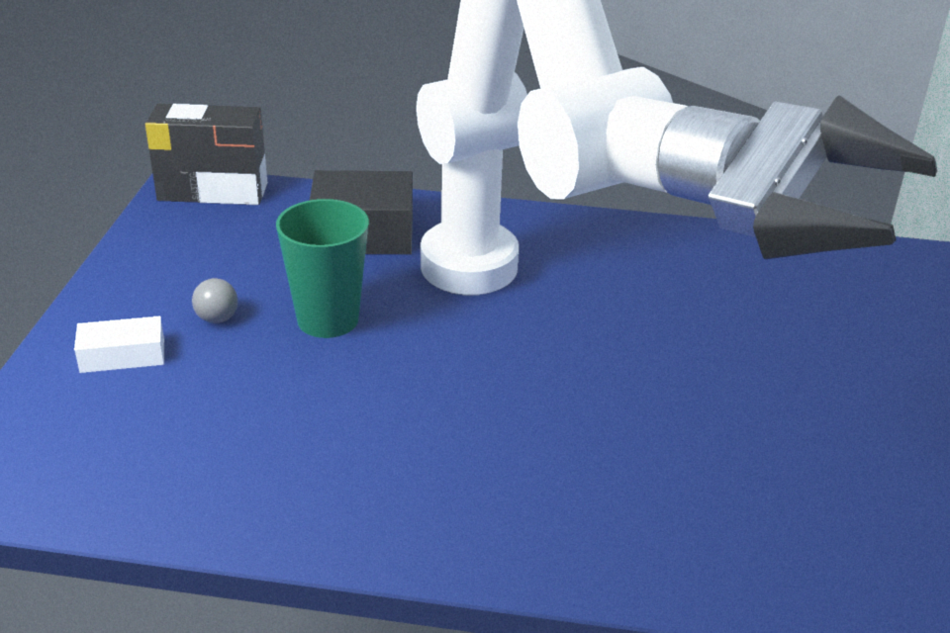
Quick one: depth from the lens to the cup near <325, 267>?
105.7 cm
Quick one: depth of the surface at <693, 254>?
125.1 cm
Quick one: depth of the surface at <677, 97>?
355.6 cm
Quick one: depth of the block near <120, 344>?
105.5 cm
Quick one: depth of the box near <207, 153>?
127.5 cm
